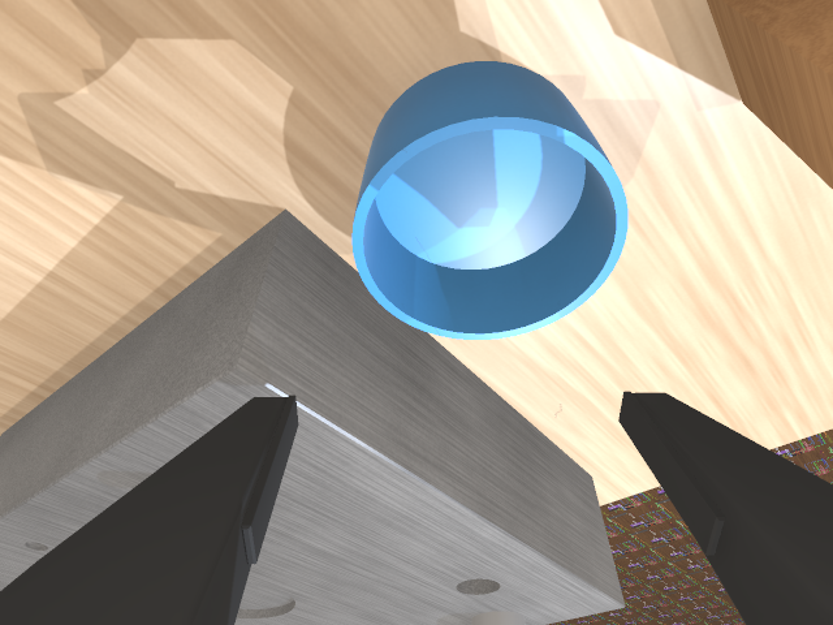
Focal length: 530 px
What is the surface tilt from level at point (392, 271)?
approximately 88 degrees
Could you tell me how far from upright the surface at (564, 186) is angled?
approximately 90 degrees
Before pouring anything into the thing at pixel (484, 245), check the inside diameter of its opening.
approximately 4.8 cm
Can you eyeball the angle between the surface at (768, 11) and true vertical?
approximately 0 degrees
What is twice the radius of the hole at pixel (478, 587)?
approximately 1.4 cm
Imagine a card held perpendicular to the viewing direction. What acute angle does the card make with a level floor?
approximately 44 degrees
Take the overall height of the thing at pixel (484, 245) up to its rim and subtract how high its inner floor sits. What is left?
approximately 2.1 cm
